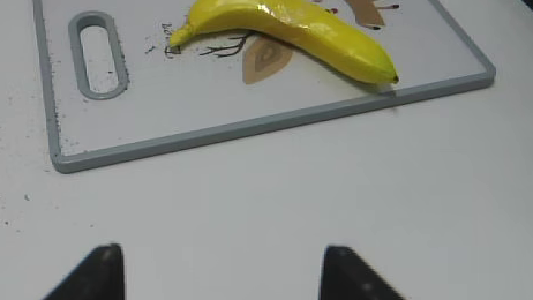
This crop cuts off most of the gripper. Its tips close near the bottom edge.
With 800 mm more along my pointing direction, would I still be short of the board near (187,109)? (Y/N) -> N.
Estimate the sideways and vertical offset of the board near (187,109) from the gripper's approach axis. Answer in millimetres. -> 24 mm to the left, then 62 mm down.
